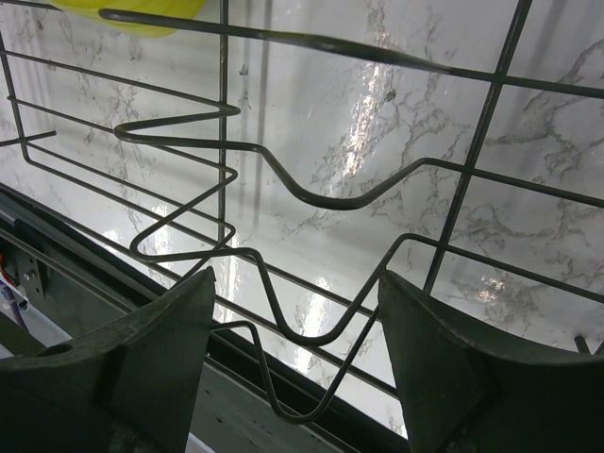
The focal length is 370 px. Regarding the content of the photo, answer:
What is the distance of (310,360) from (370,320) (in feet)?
0.200

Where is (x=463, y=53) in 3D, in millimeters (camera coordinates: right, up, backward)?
(59, 63, -132)

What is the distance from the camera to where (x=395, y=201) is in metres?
0.166

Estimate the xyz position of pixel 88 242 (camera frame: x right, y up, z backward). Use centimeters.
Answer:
(-19.0, -1.3, -32.8)

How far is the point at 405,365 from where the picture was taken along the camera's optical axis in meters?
0.113

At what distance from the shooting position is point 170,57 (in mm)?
202

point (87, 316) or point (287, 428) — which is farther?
point (87, 316)

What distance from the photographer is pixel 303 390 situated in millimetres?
251

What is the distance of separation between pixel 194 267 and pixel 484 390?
22.2 centimetres

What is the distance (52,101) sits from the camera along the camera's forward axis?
0.901 feet

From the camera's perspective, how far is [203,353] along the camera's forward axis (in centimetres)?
13.2

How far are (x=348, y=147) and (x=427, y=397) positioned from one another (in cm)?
11.0

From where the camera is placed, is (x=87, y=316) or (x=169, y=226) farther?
(x=87, y=316)

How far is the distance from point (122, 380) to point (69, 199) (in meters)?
0.298

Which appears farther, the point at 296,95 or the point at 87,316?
the point at 87,316

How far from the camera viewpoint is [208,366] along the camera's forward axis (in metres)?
0.294

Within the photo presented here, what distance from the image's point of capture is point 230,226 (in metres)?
0.226
